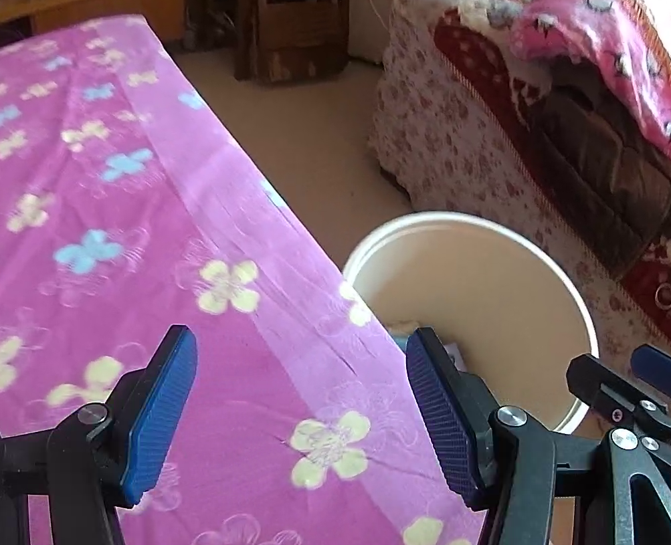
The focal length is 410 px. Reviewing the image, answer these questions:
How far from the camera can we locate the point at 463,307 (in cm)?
50.7

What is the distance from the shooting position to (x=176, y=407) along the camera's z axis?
94 mm

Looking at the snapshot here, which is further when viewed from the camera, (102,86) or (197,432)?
(102,86)

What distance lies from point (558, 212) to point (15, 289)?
655 mm

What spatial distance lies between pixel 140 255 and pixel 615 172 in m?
0.582

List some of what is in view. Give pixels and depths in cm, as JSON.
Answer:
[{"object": "pink floral counter", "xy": [39, 268], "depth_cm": 20.7}]

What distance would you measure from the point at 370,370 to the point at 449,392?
0.398 ft

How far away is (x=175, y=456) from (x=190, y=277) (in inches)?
4.10

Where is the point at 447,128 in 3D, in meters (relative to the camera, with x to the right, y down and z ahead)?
(0.226, -0.280, 0.759)

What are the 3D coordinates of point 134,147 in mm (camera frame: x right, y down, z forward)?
(-163, -100, 297)

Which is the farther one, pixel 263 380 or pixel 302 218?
pixel 302 218

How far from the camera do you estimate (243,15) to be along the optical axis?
1.138 metres

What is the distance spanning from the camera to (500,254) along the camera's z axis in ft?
1.434

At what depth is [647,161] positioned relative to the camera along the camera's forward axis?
462 mm

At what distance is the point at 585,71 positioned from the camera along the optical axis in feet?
1.488

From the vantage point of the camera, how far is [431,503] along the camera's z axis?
0.166 m

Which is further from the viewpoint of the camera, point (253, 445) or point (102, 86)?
point (102, 86)

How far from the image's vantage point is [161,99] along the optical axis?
35.2 cm
